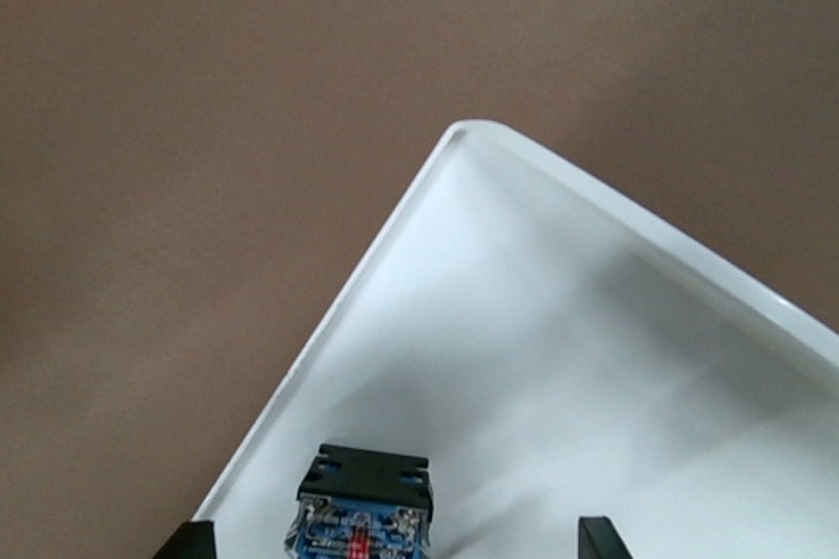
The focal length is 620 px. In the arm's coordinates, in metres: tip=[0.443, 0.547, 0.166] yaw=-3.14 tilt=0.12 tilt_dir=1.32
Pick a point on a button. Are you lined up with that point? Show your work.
Button: pixel (356, 545)
Spot straight below the gripper: (397, 529)
Error right in the image ≈ -0.010 m
Error up in the image ≈ -0.001 m
Image right, in the arm's axes = (cos(yaw), sin(yaw)) = (cos(-3.14), sin(-3.14)) = (-1.000, -0.002)
Image up, in the arm's axes = (-sin(yaw), cos(yaw)) = (0.002, -1.000)
Move = error right * image right + error up * image up = -0.010 * (-1.000, -0.002) + (-0.001) * (0.002, -1.000) = (0.010, 0.001) m
New position = tip + move = (0.443, 0.547) + (0.010, 0.001) = (0.453, 0.548) m
Distance to move = sqrt(0.010^2 + 0.001^2) = 0.010 m
Lined up (within 0.02 m)? 0.010 < 0.02, so yes
